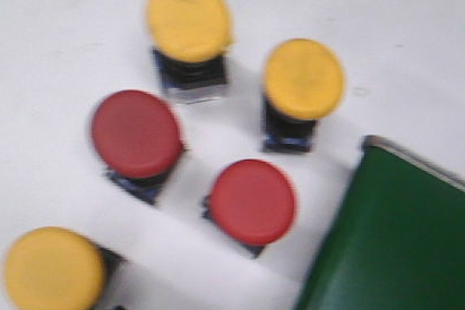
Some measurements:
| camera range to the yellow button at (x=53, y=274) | 222 mm |
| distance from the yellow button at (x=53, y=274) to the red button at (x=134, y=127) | 68 mm |
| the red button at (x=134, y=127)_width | 34 mm |
